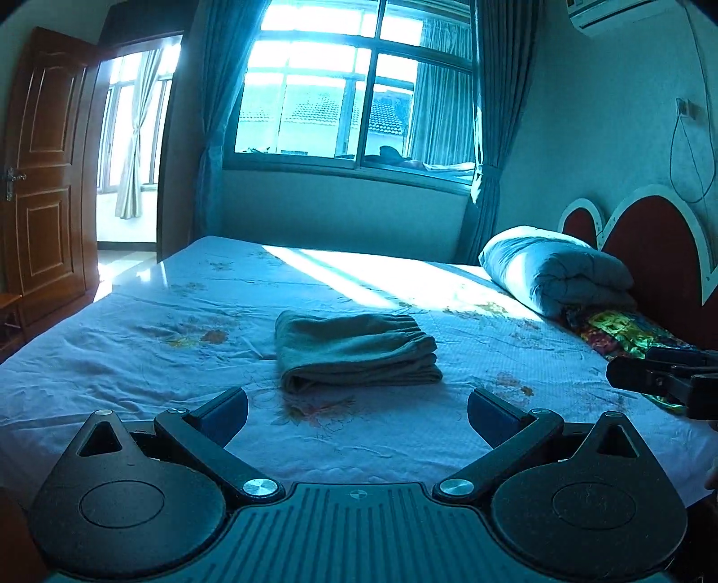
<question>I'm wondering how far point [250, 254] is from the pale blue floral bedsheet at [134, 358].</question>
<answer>Approximately 0.88m.</answer>
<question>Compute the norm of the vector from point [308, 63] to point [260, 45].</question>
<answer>Approximately 0.34m.</answer>
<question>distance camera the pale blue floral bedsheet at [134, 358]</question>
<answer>Approximately 0.52m.</answer>
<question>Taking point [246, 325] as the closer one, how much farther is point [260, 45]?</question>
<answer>Approximately 0.84m.</answer>
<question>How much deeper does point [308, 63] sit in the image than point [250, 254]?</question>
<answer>Approximately 0.39m.</answer>
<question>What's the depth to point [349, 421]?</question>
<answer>Approximately 0.47m.</answer>
